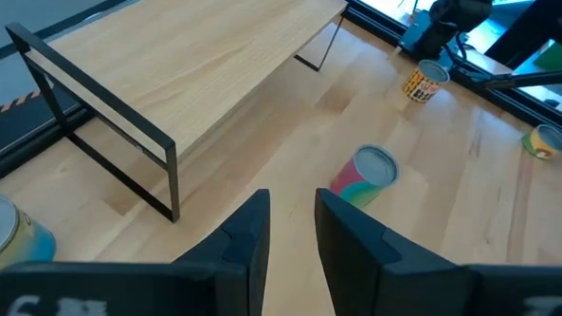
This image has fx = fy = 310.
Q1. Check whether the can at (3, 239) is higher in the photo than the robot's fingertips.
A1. No.

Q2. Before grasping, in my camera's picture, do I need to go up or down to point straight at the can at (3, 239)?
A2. Should be down.

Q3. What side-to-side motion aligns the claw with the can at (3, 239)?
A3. Roughly 229 millimetres left.

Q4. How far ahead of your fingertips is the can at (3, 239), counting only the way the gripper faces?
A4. About 118 millimetres along the axis.

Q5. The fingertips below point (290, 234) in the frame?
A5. No.

